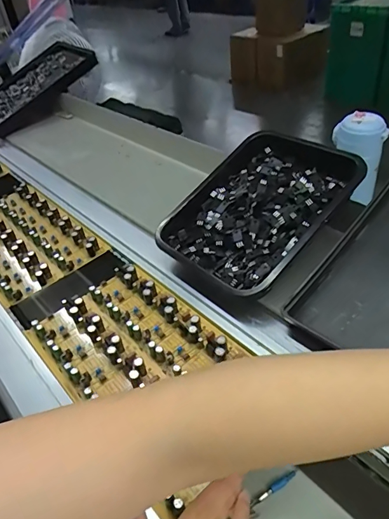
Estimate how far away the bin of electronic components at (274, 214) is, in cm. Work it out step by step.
Endpoints: (315, 143), (199, 273)
Real span ~ 20.1 cm
Apparent span = sqrt((315 - 199)**2 + (273 - 143)**2) = 174 px
Focal length ~ 400 px
Distance = focal length * real span / apparent span = 400 * 20.1 / 174 = 46.2 cm
